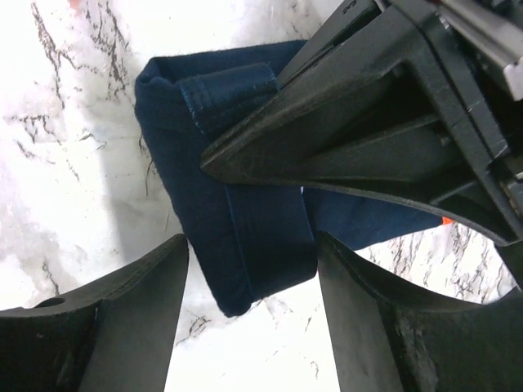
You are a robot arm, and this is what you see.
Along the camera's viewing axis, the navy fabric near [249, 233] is 0.130 m out.
